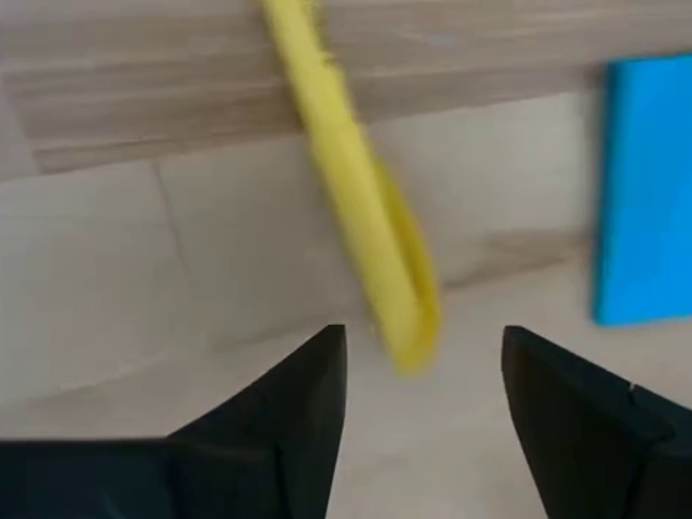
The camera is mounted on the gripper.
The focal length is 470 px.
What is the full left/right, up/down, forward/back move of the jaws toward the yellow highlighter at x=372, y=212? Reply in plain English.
0.5 inches to the left, 1.2 inches up and 0.3 inches forward to get there.

